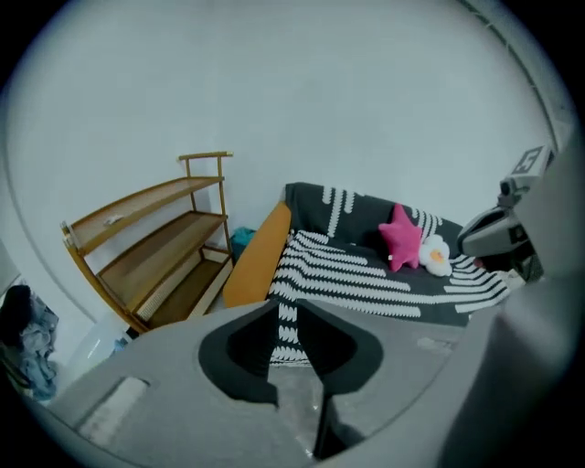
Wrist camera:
Question: Find the depth of point (361, 172). Measure in meters. Leave out the unit.
Answer: 0.680

Question: Estimate the distance between the camera and point (308, 289). Measure in meters. Leave out the unit.
Answer: 0.448

Question: nearer the camera? point (221, 273) or point (393, 265)
Answer: point (393, 265)

Question: If you stretched a string from point (315, 256) straight to point (361, 172), how long would it be? Measure in meters. Leave out the unit.
Answer: 0.523

